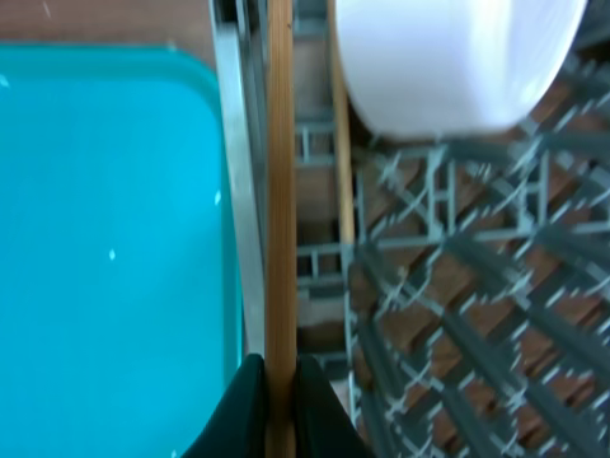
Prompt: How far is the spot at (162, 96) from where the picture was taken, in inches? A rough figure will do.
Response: About 9 inches.

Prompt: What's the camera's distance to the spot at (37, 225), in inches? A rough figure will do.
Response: About 10 inches.

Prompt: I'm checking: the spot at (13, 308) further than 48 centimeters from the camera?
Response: No.

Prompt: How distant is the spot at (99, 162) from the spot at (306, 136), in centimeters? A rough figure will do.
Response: About 13 centimeters.

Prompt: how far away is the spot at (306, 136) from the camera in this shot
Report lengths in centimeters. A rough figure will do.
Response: About 23 centimeters.

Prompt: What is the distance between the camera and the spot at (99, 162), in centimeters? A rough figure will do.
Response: About 25 centimeters.

